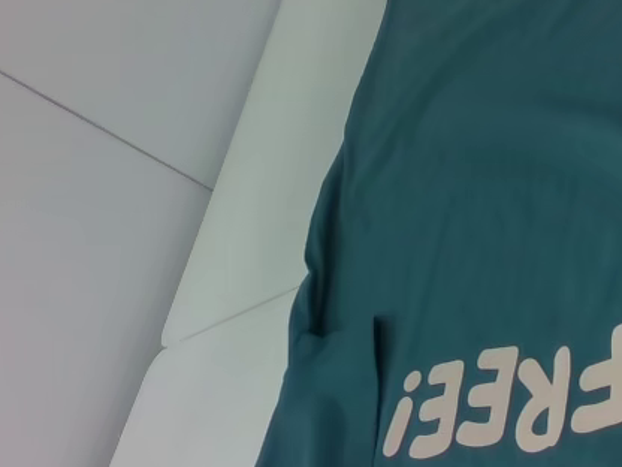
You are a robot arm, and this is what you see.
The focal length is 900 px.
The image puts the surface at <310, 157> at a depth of 830 millimeters.
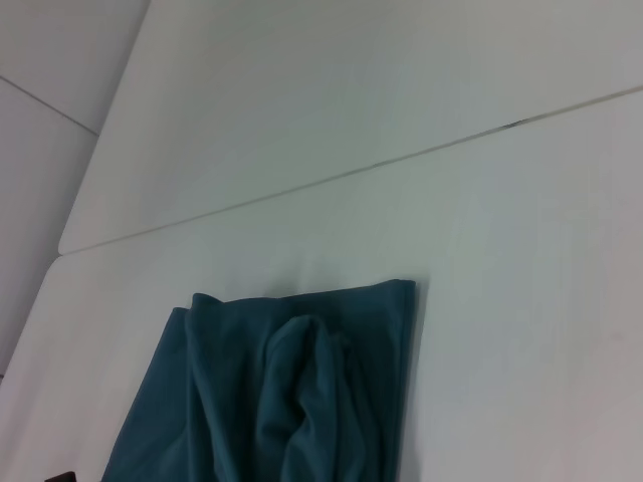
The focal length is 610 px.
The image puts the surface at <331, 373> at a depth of 357 millimeters.
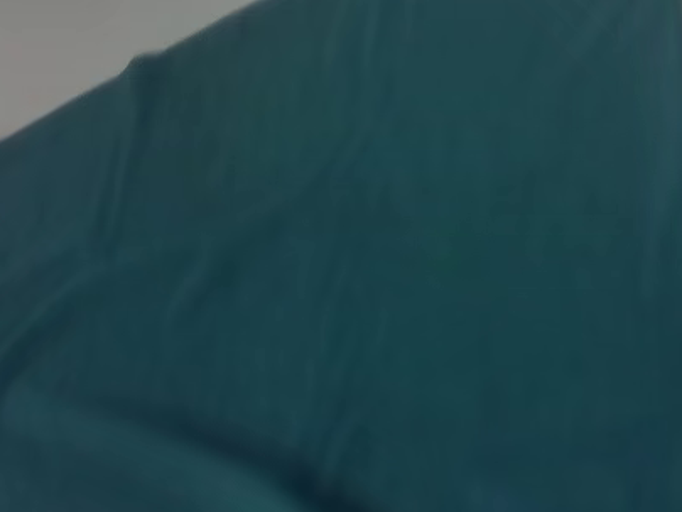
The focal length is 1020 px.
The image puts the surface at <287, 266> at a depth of 492 millimeters.
